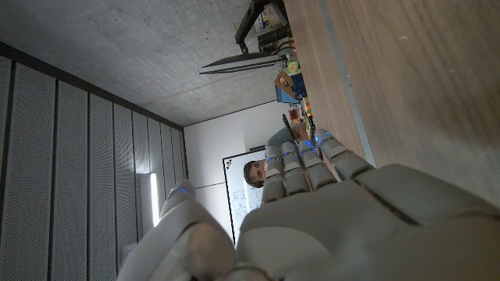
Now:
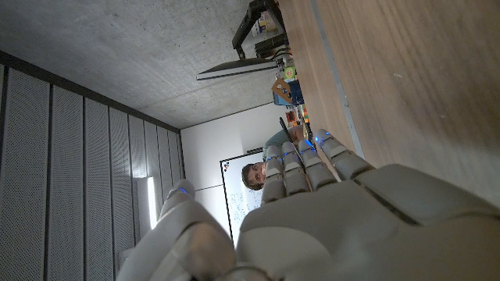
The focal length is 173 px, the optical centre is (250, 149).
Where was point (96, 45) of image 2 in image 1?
[101, 41]
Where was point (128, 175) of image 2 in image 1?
[132, 171]
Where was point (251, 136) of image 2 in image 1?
[254, 133]
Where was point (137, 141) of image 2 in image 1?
[140, 138]
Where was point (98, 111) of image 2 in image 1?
[103, 107]
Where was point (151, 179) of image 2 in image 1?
[154, 175]
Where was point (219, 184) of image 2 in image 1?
[222, 182]
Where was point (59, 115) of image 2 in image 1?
[65, 110]
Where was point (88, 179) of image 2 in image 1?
[92, 174]
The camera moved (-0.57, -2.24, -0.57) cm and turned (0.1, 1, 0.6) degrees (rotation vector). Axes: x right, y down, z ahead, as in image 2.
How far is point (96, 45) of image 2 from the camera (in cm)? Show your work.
Same point in image 1: (101, 41)
Lens distortion: small, but non-square pixels can throw off triangulation
Depth ≈ 111.6 cm
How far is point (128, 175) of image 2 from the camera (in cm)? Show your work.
Same point in image 1: (132, 171)
Lens distortion: small
Corrected for the turn = (132, 171) rotated by (-0.1, -1, -0.6) degrees = (128, 173)
Disparity in y = 173 - 175 = -2 px, too small to triangulate
Depth ≈ 165.7 cm
